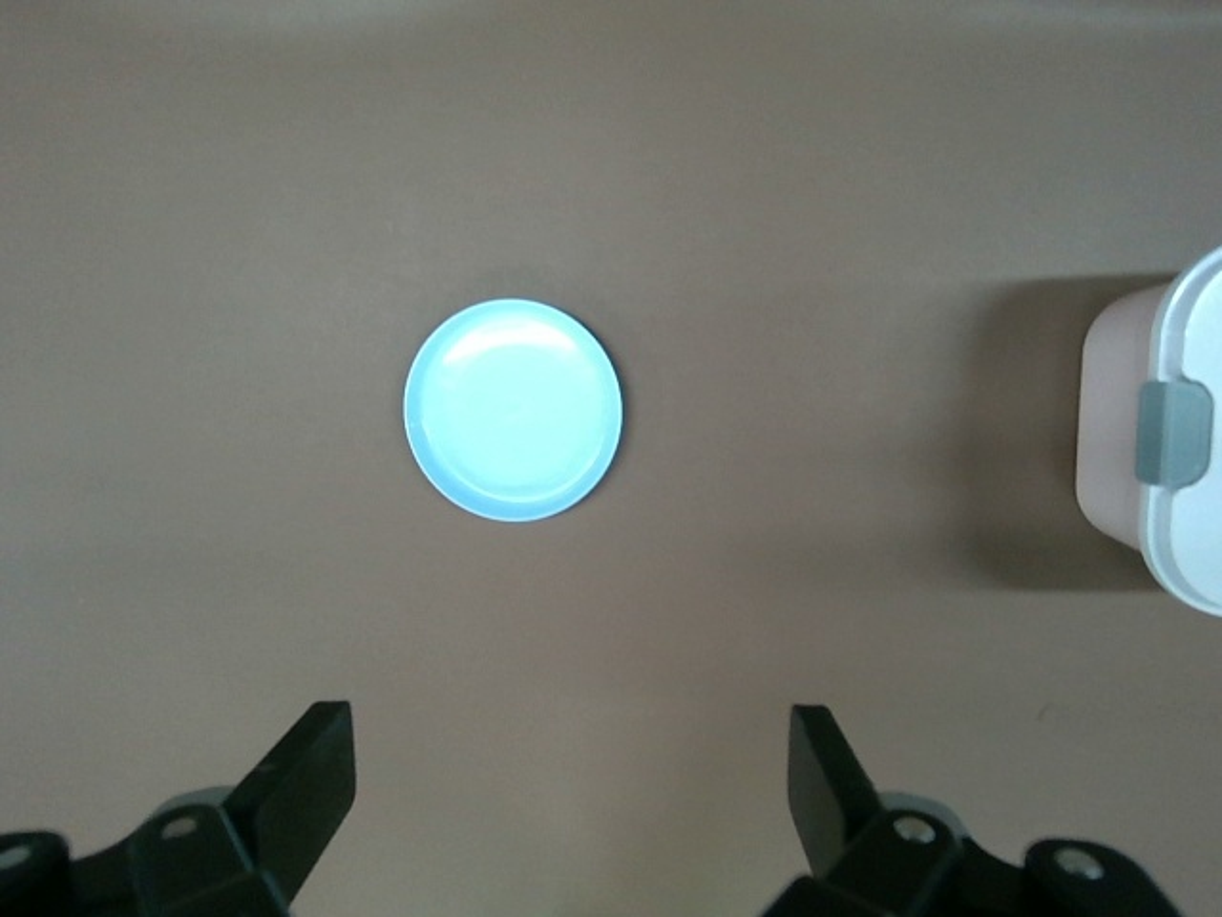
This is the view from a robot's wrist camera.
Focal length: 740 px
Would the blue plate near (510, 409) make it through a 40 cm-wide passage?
yep
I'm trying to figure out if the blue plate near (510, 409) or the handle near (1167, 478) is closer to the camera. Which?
the handle
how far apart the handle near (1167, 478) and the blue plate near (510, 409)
approximately 46.8 cm
